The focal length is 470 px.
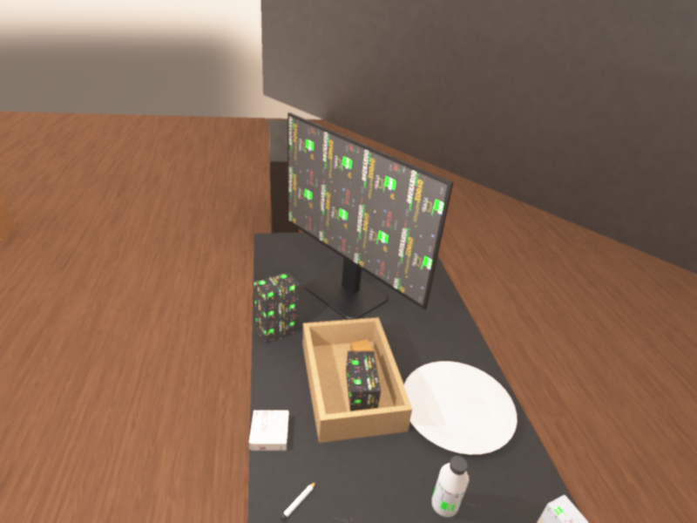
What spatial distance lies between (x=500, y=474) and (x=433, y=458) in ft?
0.46

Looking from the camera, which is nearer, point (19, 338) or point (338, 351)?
point (338, 351)

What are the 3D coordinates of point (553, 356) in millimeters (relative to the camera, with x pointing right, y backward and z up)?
(1004, -2311, -462)

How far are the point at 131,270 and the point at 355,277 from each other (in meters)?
1.74

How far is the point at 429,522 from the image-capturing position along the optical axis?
2.918 feet

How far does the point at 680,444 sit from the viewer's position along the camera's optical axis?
6.342 feet

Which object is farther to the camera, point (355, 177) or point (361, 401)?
point (355, 177)

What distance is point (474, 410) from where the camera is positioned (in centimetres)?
111.2

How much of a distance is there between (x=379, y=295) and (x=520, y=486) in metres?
0.65

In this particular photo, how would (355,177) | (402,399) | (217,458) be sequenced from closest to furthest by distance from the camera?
(402,399) < (355,177) < (217,458)

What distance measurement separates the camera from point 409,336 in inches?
51.78

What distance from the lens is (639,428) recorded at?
1984 mm

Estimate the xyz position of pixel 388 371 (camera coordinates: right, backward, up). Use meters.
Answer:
(0.096, -1.142, -0.267)

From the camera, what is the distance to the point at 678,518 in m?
1.67

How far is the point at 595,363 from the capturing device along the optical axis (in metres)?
2.29

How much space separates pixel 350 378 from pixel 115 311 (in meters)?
1.72

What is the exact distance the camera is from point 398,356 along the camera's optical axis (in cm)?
124.5

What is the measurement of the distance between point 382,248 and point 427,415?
43.3cm

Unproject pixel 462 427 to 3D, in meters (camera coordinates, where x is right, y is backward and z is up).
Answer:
(0.257, -1.069, -0.375)

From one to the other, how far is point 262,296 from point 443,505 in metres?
0.61

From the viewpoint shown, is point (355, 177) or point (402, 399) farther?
point (355, 177)

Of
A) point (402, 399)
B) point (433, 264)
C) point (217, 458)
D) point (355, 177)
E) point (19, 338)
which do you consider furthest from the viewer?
point (19, 338)

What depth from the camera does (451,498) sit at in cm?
86.5
